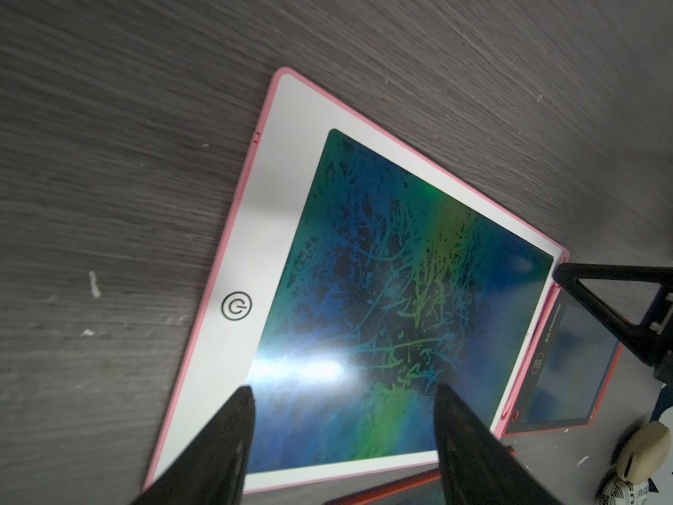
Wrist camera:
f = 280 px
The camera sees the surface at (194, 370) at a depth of 5 inches.
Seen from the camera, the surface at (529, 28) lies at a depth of 7 inches.
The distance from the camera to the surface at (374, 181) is 6 inches.
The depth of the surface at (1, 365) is 4 inches.
